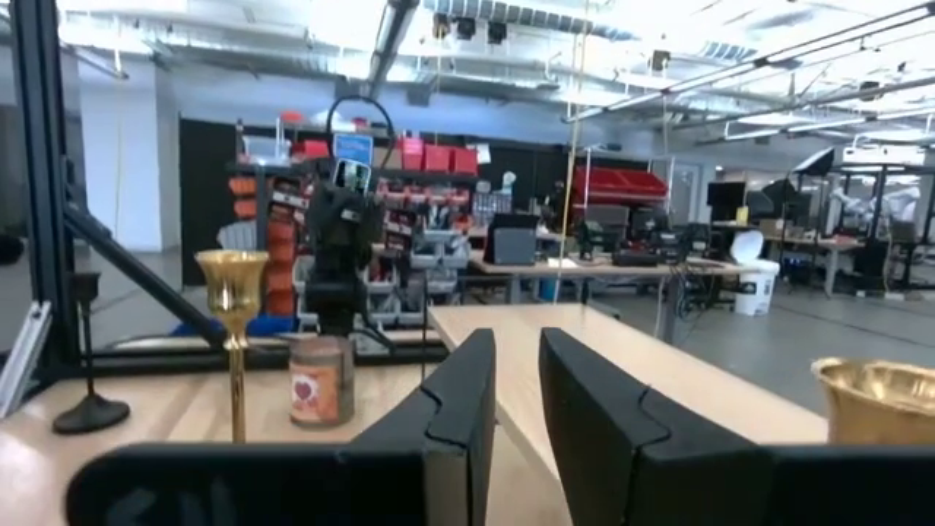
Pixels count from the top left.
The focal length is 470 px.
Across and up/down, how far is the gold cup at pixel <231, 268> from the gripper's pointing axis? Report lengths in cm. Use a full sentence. It's 12.3 cm to the left and 2.3 cm down in the gripper's frame.
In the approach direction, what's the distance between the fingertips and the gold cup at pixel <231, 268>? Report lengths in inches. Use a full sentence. Ignoring sideways offset, the gold cup at pixel <231, 268> is ahead of the fingertips along the gripper's axis by 4.4 in.
